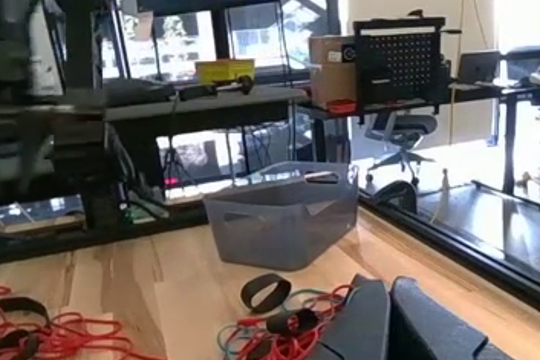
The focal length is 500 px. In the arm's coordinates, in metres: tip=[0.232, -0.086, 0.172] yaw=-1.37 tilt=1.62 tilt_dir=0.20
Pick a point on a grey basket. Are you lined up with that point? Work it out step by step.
Grey basket: at (282, 216)
Going straight down, the gripper lands: below the image
Gap right in the image ≈ -0.087 m
Gap up in the image ≈ 0.422 m
Image right, in the arm's axes = (cos(yaw), sin(yaw)) = (cos(-1.37), sin(-1.37)) = (0.199, -0.980)
Image up, in the arm's axes = (-sin(yaw), cos(yaw)) = (0.980, 0.199)
Move = gap right × image right + gap up × image up = -0.087 × (0.199, -0.980) + 0.422 × (0.980, 0.199) = (0.396, 0.169) m
Target = tip + move = (0.232, -0.086) + (0.396, 0.169) = (0.628, 0.083) m
Length of the move = √(0.396² + 0.169²) = 0.431 m
Lined up (within 0.02 m)? 0.431 ≥ 0.02, so no
